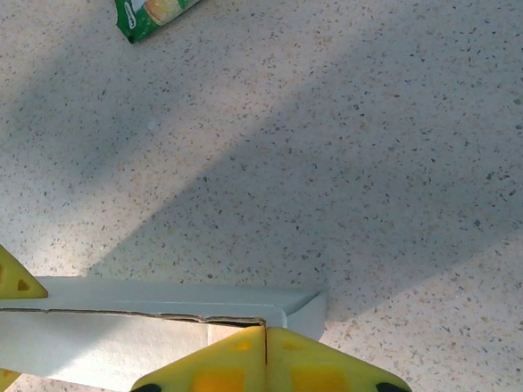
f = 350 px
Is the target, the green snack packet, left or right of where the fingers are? Left
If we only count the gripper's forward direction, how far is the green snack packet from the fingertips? 27.7 cm
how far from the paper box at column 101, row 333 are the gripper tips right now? 6.5 cm
